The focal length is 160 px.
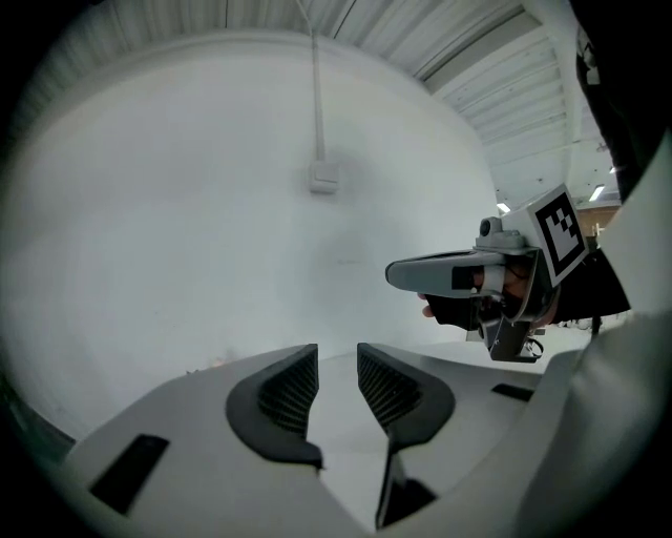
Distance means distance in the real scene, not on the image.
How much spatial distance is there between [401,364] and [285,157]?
55.0 cm

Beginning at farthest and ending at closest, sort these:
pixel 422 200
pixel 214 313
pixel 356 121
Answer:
pixel 422 200 → pixel 356 121 → pixel 214 313

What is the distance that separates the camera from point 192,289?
335mm

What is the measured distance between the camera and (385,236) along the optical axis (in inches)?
21.74

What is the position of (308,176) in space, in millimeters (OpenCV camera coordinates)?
(-80, -283, 442)

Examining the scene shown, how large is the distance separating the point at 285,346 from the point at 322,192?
478mm

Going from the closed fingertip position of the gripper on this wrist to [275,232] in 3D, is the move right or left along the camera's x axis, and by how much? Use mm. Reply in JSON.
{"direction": "left", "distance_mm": 170}

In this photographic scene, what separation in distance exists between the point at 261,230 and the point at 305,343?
0.350 metres

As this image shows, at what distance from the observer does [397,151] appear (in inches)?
22.58

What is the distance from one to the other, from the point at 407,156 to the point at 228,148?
714 mm

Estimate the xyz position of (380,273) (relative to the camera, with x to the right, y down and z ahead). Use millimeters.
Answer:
(164, 19, 547)

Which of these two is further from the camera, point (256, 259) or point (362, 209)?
point (362, 209)

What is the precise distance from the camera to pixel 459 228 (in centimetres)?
75.6

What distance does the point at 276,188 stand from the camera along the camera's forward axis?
0.411 meters

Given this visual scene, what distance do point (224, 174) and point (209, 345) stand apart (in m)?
0.478

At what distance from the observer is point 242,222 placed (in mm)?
381

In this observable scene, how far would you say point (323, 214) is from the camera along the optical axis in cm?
46.6

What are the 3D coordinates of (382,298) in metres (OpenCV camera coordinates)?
(0.175, 0.111, 0.554)

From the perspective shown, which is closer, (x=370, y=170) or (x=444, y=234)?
(x=370, y=170)

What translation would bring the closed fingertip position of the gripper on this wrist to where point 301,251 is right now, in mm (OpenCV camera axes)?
(-101, -101, 335)

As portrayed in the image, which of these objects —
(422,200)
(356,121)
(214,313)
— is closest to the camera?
(214,313)

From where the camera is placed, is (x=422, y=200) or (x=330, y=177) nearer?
(x=330, y=177)

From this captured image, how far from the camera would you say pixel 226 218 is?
36.5 centimetres

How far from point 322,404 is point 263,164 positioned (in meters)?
0.658

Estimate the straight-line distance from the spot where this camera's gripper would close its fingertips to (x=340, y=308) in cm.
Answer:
39.0

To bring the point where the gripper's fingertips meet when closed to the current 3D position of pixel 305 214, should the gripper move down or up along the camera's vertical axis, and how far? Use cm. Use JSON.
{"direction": "up", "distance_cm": 21.0}

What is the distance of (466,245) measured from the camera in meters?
0.792
